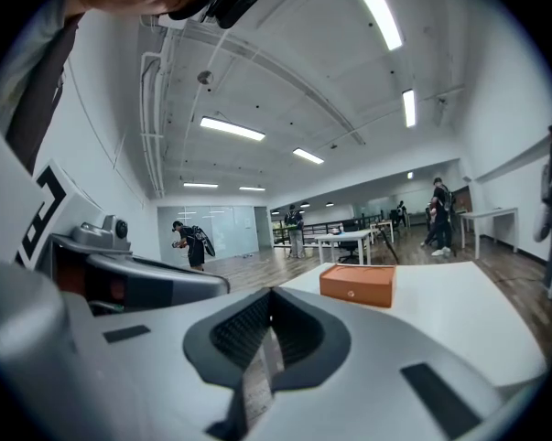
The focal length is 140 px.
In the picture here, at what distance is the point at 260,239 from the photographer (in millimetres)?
6179

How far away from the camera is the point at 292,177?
238.68 inches

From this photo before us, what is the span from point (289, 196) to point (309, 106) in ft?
13.00

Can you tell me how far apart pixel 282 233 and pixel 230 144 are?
3.97m

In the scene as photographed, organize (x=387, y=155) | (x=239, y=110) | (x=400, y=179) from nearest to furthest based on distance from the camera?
(x=239, y=110)
(x=387, y=155)
(x=400, y=179)

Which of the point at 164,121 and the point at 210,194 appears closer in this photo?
the point at 164,121

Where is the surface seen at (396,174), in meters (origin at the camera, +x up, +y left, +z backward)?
(1.355, -3.563, -3.213)

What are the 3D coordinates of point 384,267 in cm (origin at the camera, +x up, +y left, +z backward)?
(-16.7, -38.5, -40.4)

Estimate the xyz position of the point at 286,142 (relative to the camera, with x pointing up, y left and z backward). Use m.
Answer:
(2.408, -0.344, -3.911)

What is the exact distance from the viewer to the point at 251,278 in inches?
112.87

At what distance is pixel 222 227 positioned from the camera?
18.644 ft

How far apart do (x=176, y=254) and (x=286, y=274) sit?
4224mm

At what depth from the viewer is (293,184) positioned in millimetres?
6048

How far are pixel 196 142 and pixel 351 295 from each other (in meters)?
4.45

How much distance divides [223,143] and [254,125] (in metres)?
1.10

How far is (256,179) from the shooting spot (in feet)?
21.11

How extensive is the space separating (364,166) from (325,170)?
1444 millimetres

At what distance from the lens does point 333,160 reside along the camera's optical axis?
4627 mm

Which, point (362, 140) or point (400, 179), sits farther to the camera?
point (400, 179)

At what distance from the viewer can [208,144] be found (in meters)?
3.42

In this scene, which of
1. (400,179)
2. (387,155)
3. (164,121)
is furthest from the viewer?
(400,179)

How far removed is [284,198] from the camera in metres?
6.18
